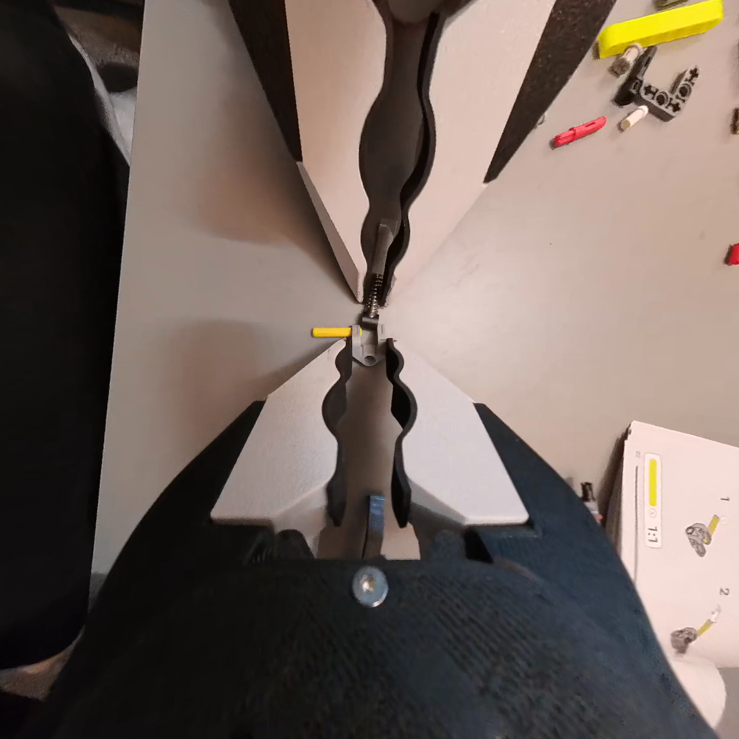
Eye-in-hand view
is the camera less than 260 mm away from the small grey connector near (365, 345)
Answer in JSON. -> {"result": true}
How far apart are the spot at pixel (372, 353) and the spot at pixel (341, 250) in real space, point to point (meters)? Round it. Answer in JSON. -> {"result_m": 0.05}
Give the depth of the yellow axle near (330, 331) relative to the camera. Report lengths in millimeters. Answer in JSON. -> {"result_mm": 152}
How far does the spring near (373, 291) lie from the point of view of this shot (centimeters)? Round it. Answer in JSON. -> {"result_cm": 15}
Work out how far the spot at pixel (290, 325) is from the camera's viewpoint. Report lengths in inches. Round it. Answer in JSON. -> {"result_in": 6}
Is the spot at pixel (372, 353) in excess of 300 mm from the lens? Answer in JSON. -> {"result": false}
